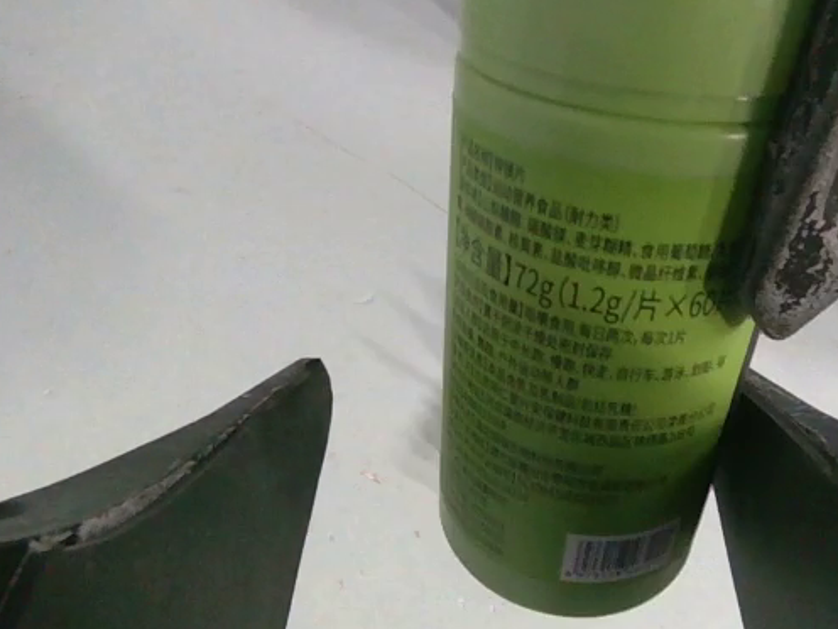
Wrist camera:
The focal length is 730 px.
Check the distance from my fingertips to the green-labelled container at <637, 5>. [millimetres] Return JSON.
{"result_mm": 91}

